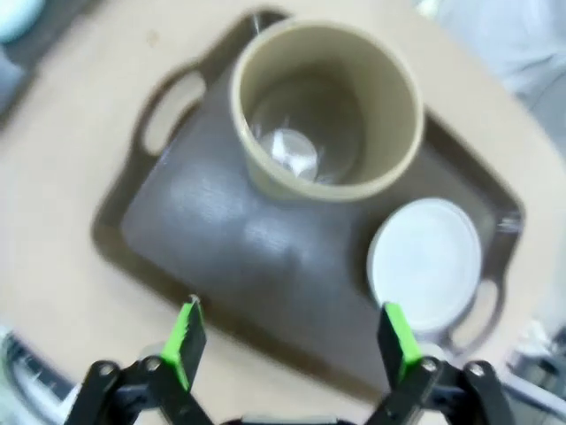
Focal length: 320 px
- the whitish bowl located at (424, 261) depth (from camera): 0.279 metres
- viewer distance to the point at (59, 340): 0.260 metres
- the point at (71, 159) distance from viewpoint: 0.264 metres
